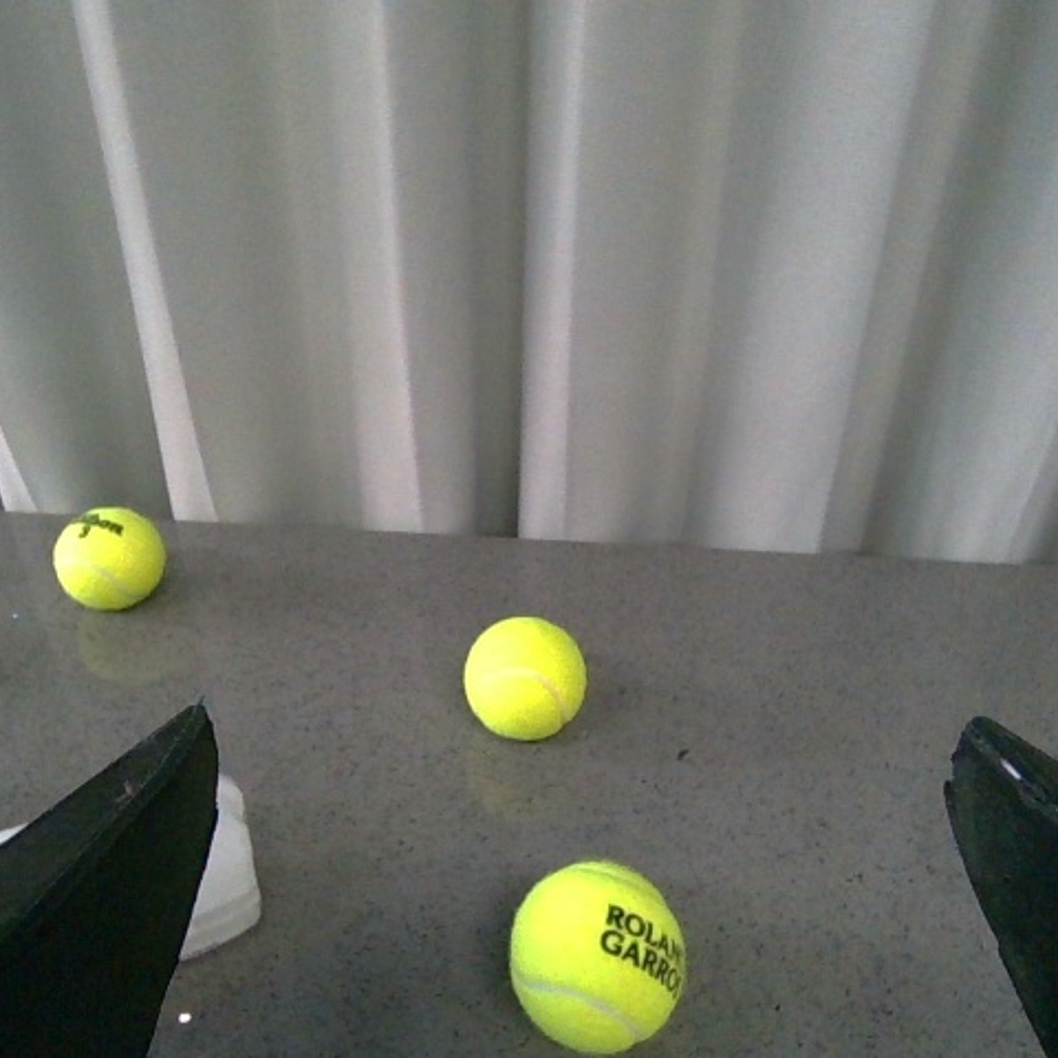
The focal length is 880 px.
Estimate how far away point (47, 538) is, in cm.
68.6
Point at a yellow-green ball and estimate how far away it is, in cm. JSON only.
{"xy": [598, 955], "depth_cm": 31.4}
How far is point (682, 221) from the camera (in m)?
0.575
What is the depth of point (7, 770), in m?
0.471
